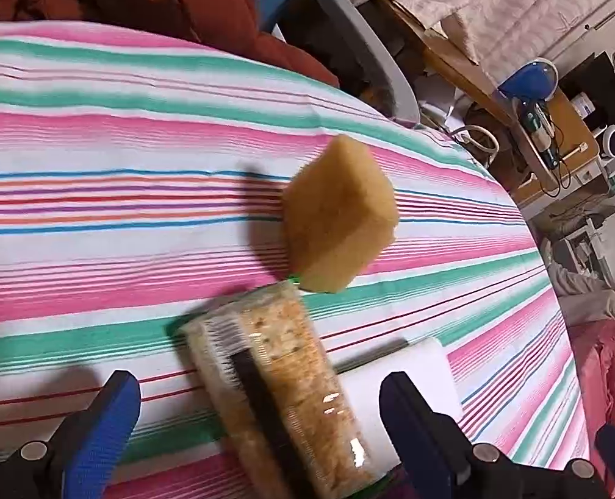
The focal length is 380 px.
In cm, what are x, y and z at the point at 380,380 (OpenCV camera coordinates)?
(3.8, 6.6, 18.1)

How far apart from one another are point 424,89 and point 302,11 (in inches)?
13.86

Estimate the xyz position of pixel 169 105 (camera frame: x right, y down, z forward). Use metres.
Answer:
(-0.081, -0.089, 0.205)

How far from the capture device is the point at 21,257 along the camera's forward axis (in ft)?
0.396

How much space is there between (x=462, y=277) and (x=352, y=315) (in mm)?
155

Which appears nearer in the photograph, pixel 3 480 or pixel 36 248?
pixel 3 480

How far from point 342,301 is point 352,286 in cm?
1.6

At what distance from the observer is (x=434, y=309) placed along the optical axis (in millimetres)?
273

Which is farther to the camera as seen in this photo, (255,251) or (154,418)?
(255,251)

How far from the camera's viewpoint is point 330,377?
0.150 m

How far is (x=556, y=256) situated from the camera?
2.195 meters

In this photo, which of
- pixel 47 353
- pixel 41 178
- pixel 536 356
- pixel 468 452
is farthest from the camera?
pixel 536 356

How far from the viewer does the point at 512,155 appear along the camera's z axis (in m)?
1.653

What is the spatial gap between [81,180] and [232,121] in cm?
10.9

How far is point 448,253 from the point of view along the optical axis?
0.323 m

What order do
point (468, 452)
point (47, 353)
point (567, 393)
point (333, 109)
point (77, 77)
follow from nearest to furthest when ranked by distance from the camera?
point (468, 452) < point (47, 353) < point (77, 77) < point (333, 109) < point (567, 393)

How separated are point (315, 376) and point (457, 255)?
0.774 feet

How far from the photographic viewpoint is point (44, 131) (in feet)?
0.488

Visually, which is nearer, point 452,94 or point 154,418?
point 154,418

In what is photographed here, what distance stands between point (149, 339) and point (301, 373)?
6.4cm

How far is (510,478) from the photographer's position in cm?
6.4

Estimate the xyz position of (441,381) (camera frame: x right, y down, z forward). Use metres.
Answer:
(0.083, 0.077, 0.207)

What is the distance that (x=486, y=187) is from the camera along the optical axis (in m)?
0.481
